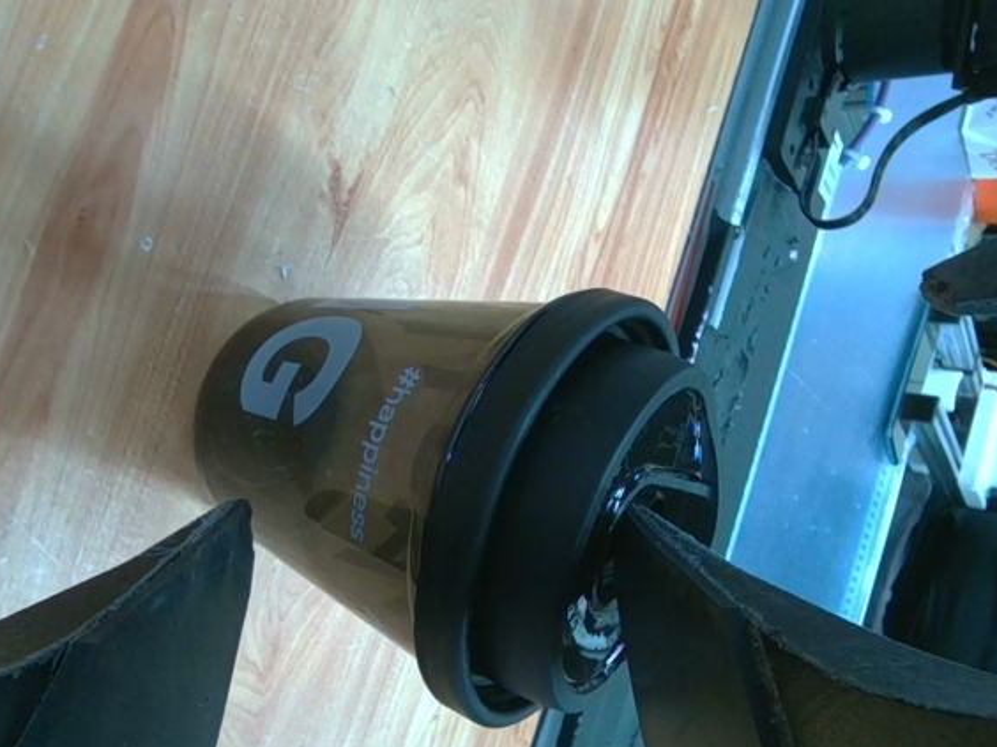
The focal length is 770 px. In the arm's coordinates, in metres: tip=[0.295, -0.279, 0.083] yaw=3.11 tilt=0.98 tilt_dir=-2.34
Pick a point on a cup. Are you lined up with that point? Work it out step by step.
Cup: at (437, 433)
Spot straight below the gripper: (430, 525)
Gap right in the image: about -0.011 m
Gap up in the image: about 0.022 m
Image right, in the arm's axes = (cos(yaw), sin(yaw)) = (cos(3.11), sin(3.11)) = (-1.000, 0.032)
Image up, in the arm's axes = (-sin(yaw), cos(yaw)) = (-0.032, -1.000)
Move = gap right * image right + gap up * image up = -0.011 * (-1.000, 0.032) + 0.022 * (-0.032, -1.000) = (0.010, -0.022) m
Target = tip + move = (0.295, -0.279) + (0.010, -0.022) = (0.305, -0.301) m
Length of the move = sqrt(0.010^2 + (-0.022)^2) = 0.024 m
Lined up (within 0.02 m)? 0.024 >= 0.02, so no
